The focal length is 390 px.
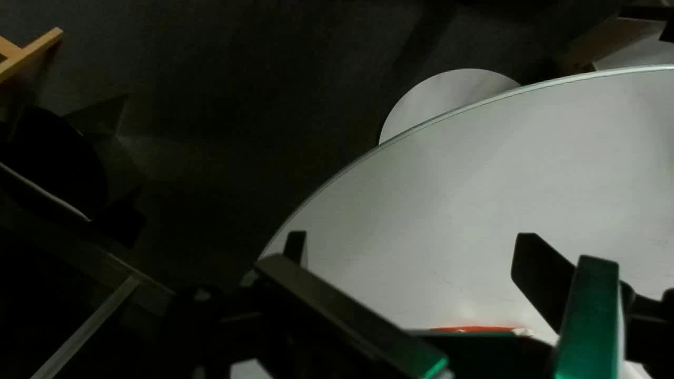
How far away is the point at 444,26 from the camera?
3.538ft

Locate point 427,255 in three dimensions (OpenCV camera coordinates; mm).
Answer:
(95, 69, 414)

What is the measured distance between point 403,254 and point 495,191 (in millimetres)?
116

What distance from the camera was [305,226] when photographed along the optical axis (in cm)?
42.0

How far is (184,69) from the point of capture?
1251 millimetres

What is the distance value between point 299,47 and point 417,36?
346mm

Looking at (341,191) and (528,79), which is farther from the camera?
(528,79)

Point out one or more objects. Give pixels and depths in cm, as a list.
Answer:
- desk [473, 210]: 38.2 cm

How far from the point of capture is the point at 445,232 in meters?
0.398

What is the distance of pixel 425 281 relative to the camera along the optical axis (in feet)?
1.408

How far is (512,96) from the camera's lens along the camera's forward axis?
12.86 inches

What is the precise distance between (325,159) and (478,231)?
95.6 cm

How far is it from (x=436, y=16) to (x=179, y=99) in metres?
0.856

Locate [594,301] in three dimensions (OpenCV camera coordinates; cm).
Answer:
(6.8, 2.9, 10.3)

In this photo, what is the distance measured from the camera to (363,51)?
1.140 meters

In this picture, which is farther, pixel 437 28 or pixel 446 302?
pixel 437 28

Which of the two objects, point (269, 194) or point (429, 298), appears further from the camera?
point (269, 194)

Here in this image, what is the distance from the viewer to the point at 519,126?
338 mm
